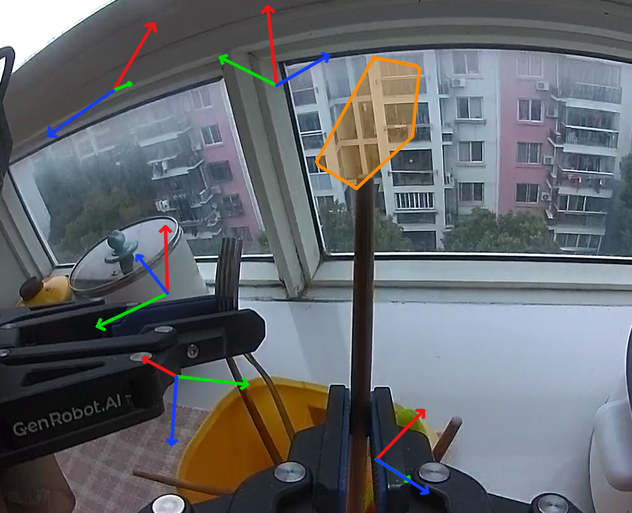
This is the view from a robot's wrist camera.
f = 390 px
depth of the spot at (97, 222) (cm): 68.8
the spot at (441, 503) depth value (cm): 6.5
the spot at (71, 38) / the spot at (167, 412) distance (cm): 52.4
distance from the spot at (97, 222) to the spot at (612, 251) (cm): 89.0
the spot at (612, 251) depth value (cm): 43.3
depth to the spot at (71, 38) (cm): 40.6
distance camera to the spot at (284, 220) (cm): 50.6
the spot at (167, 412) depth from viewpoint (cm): 41.3
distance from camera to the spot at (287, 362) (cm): 45.2
